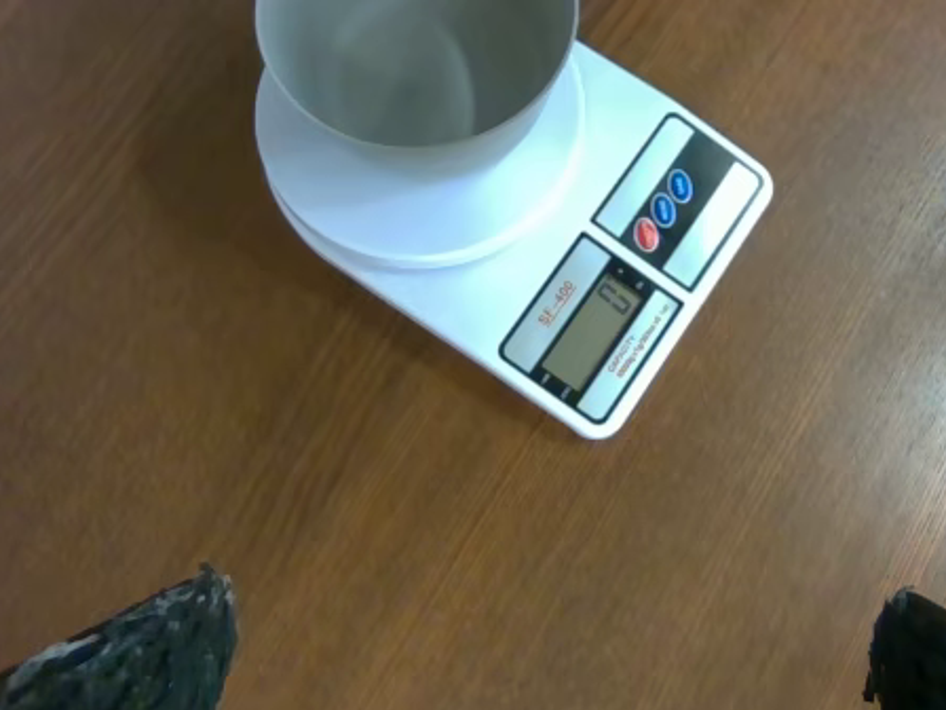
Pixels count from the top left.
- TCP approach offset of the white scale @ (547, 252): 22.5 cm
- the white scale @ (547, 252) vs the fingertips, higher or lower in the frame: higher
